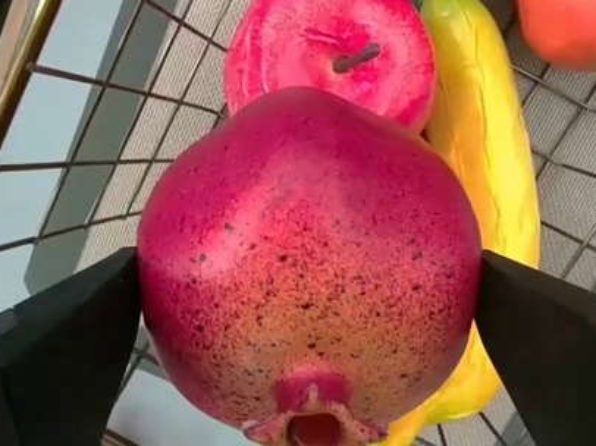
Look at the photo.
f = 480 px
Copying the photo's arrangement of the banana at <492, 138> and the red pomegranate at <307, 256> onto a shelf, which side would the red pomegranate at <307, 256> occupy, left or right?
left

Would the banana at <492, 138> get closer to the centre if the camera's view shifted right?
yes

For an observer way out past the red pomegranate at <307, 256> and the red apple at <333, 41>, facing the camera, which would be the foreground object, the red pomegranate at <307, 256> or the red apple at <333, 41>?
the red apple

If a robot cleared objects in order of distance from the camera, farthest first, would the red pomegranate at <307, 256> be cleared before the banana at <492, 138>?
no

